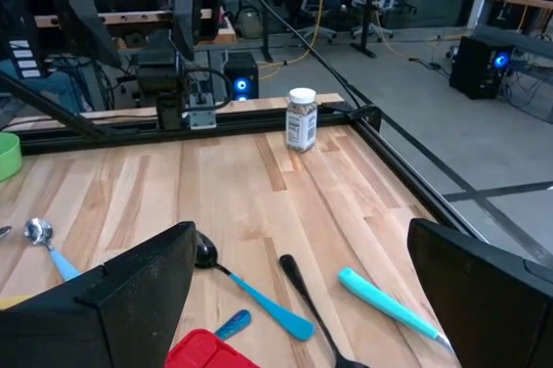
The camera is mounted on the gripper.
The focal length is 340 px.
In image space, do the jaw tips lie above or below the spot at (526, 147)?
below
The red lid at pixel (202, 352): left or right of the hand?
left
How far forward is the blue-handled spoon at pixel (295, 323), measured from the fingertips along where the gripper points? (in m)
0.163
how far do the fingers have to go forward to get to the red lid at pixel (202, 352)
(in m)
0.076
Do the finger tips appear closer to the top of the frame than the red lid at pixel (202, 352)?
yes
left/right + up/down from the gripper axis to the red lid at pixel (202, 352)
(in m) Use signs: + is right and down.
-0.063, 0.134
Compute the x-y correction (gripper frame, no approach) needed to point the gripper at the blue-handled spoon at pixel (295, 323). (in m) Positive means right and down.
0.005, 0.190
